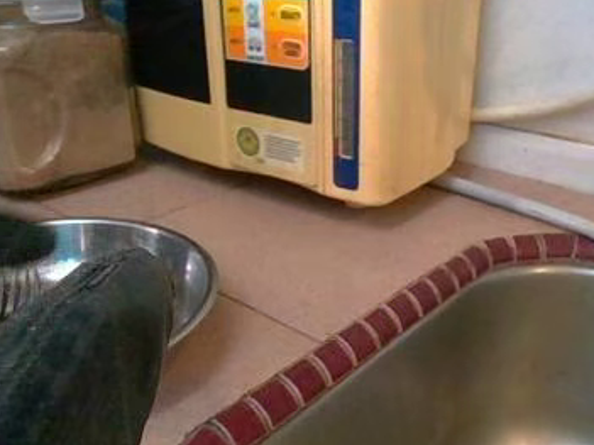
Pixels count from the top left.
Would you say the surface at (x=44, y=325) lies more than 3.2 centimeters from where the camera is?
yep
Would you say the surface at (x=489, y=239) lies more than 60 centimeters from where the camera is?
nope
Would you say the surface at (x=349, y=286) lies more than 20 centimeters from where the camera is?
yep
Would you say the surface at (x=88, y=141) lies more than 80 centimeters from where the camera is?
nope
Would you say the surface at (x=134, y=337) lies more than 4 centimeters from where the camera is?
yep
